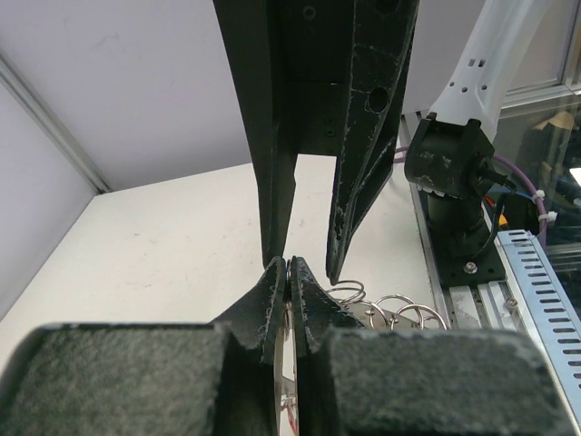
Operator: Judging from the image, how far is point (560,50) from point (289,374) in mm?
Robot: about 732 mm
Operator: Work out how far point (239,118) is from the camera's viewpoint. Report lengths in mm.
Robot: about 721 mm
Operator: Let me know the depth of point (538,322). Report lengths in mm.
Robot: about 352 mm
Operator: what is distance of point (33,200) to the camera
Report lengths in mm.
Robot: about 720 mm
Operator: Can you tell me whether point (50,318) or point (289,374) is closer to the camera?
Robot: point (289,374)
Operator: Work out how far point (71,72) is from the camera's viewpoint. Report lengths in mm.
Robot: about 695 mm
